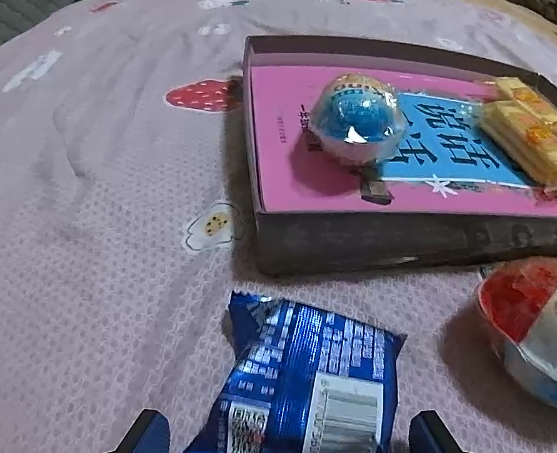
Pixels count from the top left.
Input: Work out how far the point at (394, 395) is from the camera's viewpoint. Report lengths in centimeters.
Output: 10.7 centimeters
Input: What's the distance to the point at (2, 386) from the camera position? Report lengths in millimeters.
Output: 115 millimeters
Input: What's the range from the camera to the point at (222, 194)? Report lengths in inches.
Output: 7.8 inches
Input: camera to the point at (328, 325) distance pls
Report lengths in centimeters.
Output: 12.7 centimeters
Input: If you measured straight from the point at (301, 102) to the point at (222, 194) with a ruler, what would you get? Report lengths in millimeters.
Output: 116 millimeters
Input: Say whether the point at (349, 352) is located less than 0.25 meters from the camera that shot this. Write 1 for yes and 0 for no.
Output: 1
